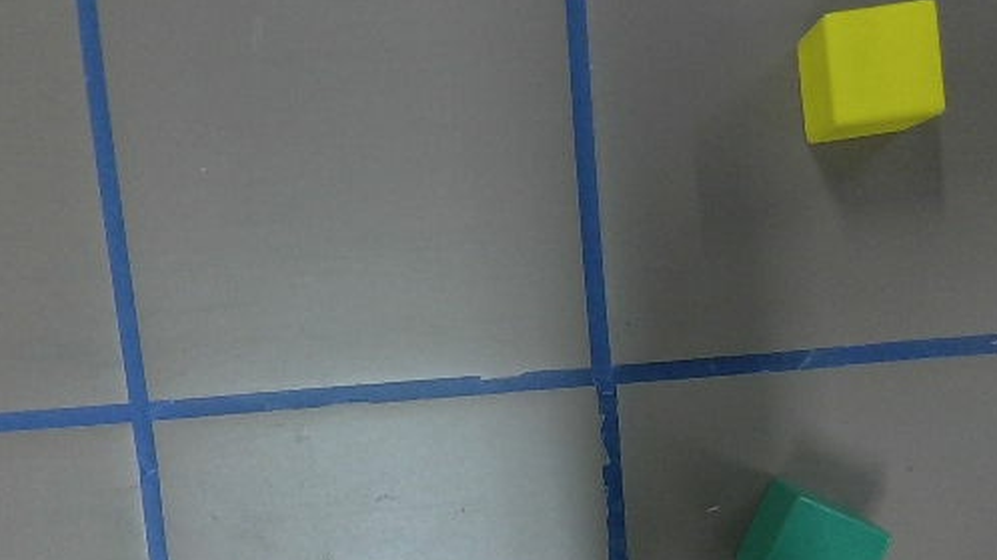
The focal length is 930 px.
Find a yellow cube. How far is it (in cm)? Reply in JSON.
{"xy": [869, 61], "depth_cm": 41.3}
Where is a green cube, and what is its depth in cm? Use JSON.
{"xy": [815, 557], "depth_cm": 43.5}
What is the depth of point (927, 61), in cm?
41.2
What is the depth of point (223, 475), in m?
0.48
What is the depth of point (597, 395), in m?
0.48
